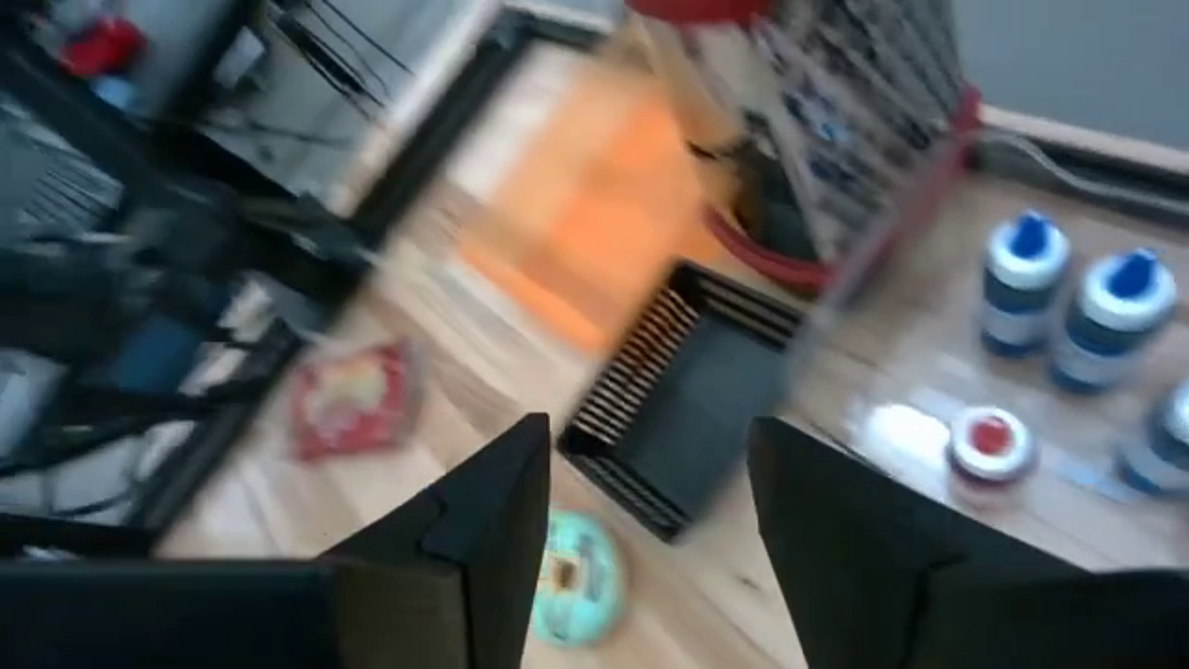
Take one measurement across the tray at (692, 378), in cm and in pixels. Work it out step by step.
Physical size ≈ 15.8 cm
Edges: (614, 499), (755, 293)
Size in the image = √((755 − 614)² + (499 − 293)²) = 250 px
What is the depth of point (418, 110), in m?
0.743
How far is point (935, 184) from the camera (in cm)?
31.9
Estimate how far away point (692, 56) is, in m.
0.244
